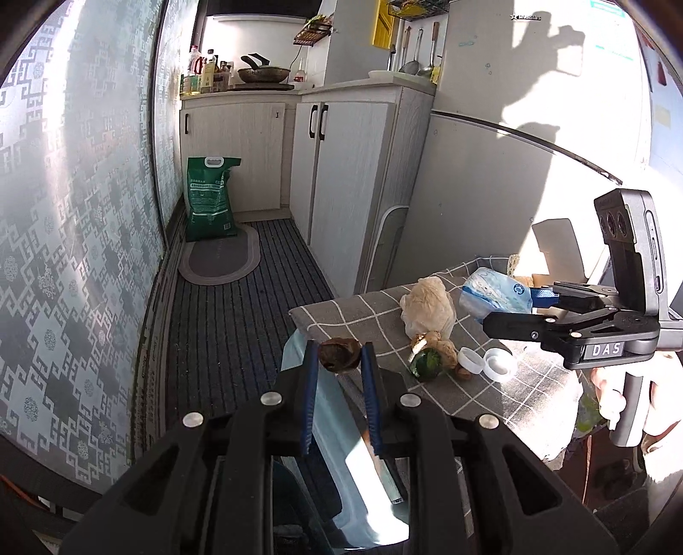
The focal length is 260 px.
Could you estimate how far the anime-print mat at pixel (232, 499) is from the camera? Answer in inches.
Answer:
not in this picture
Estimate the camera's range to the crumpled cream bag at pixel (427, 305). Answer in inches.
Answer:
9.9
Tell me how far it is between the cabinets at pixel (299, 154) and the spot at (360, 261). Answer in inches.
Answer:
28.1
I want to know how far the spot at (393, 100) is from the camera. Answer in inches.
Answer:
17.8
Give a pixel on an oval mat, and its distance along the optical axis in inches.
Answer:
(220, 258), 42.3 inches
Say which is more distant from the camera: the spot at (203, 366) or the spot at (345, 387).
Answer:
spot at (203, 366)
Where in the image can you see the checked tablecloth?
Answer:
(372, 316)
